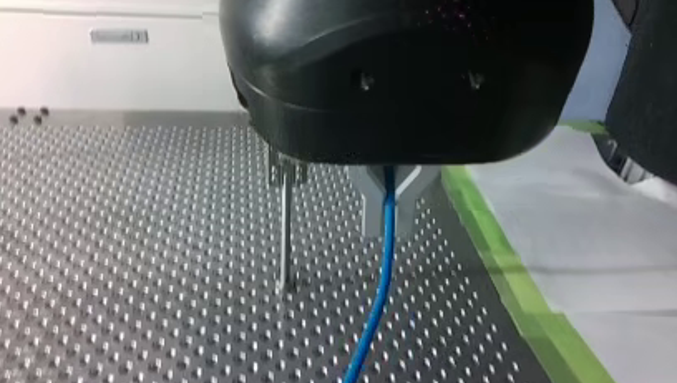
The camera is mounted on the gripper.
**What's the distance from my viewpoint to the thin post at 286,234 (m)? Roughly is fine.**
0.42m from the camera.

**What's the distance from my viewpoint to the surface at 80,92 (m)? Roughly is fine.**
1.17m from the camera.

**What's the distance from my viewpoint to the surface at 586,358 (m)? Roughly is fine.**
0.40m from the camera.

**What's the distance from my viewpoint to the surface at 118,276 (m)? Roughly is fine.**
0.45m from the camera.

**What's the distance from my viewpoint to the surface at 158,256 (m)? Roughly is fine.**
0.47m from the camera.

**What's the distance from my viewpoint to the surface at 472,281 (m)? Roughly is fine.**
0.47m from the camera.

